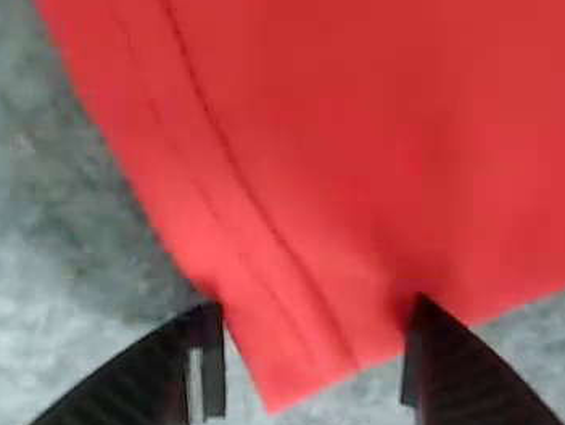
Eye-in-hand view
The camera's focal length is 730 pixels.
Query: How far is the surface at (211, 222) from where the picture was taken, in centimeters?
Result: 11.4
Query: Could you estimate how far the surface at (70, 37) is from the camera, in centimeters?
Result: 9.3
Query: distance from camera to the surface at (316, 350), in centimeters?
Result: 13.0
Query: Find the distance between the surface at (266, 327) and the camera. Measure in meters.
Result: 0.126
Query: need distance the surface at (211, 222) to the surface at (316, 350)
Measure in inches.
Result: 1.3
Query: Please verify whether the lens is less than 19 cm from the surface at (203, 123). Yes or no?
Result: Yes
